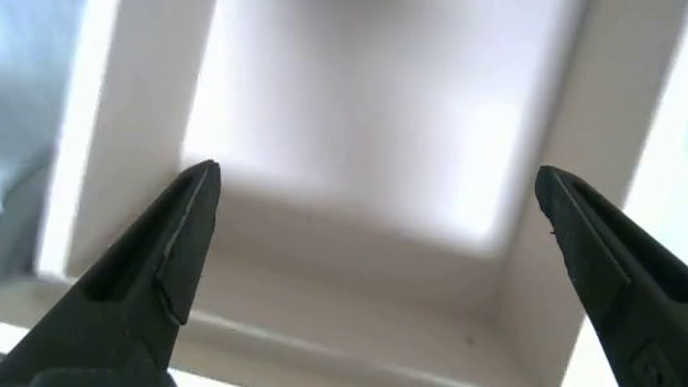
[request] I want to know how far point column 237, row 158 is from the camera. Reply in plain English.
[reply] That's 0.393 m.
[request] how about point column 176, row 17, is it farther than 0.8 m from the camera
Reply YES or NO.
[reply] NO
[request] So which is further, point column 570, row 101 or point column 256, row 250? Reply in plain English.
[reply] Point column 256, row 250 is the farther one.
